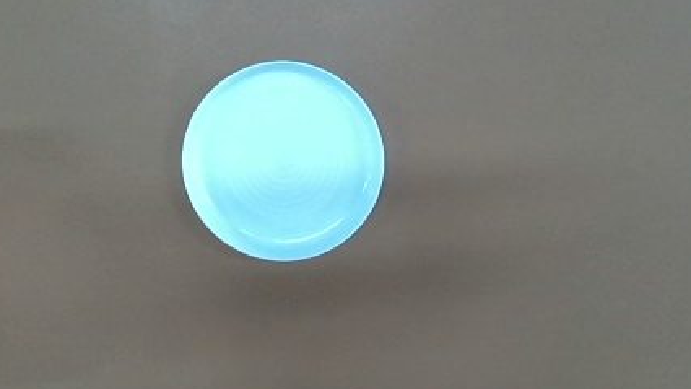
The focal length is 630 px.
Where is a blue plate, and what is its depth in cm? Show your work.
Location: (282, 147)
Edges: (193, 206), (372, 116)
Apparent size = sqrt((372 - 193)**2 + (206 - 116)**2) = 200 px
Real size ~ 18.5 cm
Distance from the camera = focal length * real size / apparent size = 630 * 18.5 / 200 = 58.3 cm
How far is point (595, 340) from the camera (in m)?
0.636
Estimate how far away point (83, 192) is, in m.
0.599
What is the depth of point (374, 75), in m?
0.577
